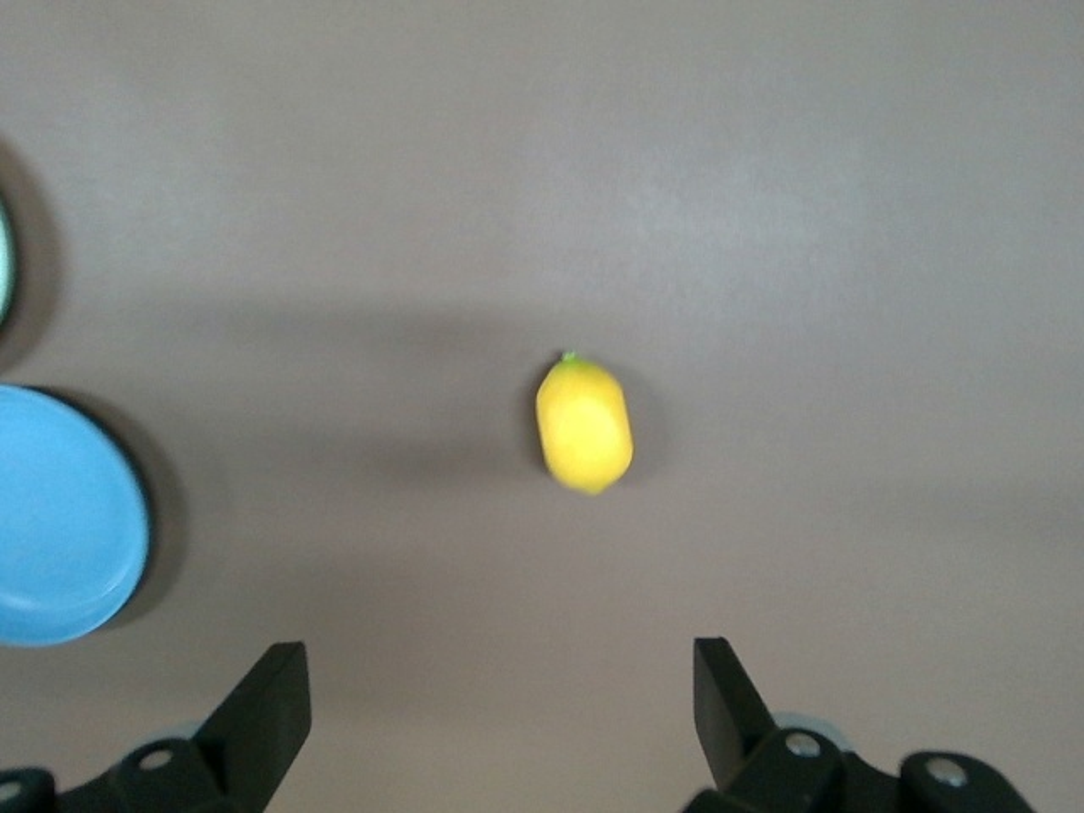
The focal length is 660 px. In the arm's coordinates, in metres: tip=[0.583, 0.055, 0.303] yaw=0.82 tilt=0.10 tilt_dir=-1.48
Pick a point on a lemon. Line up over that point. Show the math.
Lemon: at (585, 432)
Going straight down, the gripper lands at: (551, 430)
Error right in the picture ≈ 0.021 m
Error up in the picture ≈ -0.001 m
Picture right, in the arm's axes = (cos(yaw), sin(yaw)) = (cos(0.82), sin(0.82)) = (0.682, 0.731)
Picture up, in the arm's axes = (-sin(yaw), cos(yaw)) = (-0.731, 0.682)
Move = error right × picture right + error up × picture up = 0.021 × (0.682, 0.731) + (-0.001) × (-0.731, 0.682) = (0.015, 0.015) m
Goal = tip + move = (0.583, 0.055) + (0.015, 0.015) = (0.598, 0.070) m
Distance to move = √(0.015² + 0.015²) = 0.021 m
Lined up before the move (within 0.02 m)? 0.021 ≥ 0.02, so no
